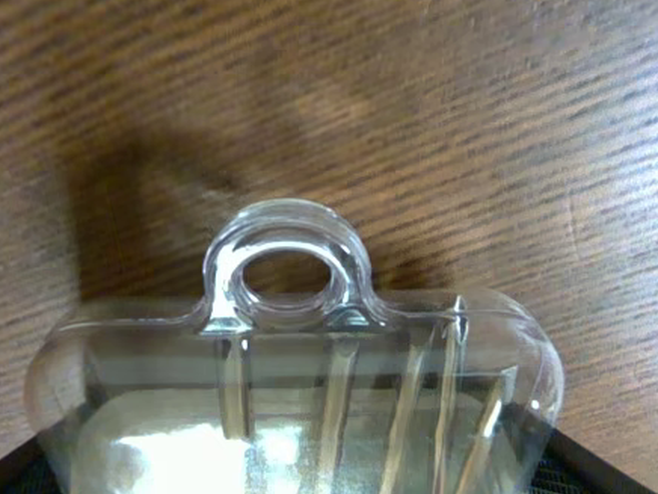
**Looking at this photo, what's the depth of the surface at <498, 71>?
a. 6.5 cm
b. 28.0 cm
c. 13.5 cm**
a

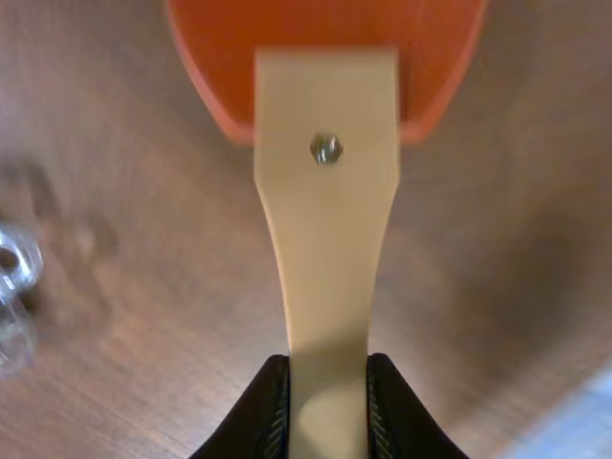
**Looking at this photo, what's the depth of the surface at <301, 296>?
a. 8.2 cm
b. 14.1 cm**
a

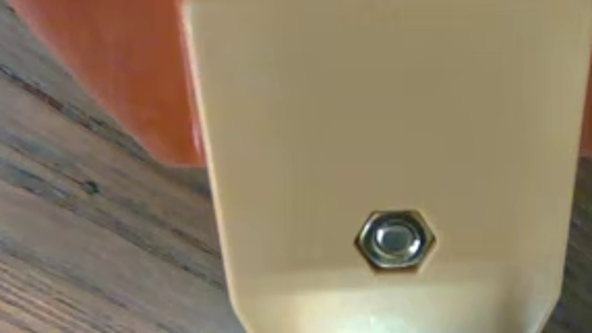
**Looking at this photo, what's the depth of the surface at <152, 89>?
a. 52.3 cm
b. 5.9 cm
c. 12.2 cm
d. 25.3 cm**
b

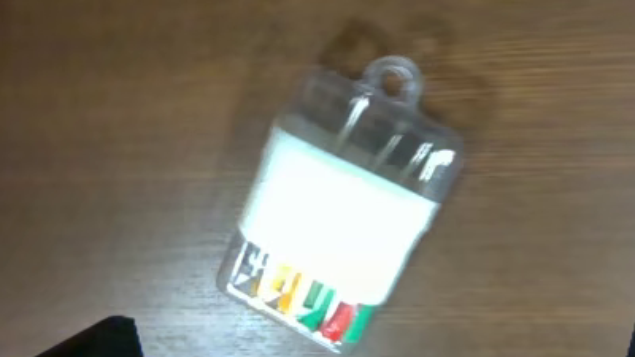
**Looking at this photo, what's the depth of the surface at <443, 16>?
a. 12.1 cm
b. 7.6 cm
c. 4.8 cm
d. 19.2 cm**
d

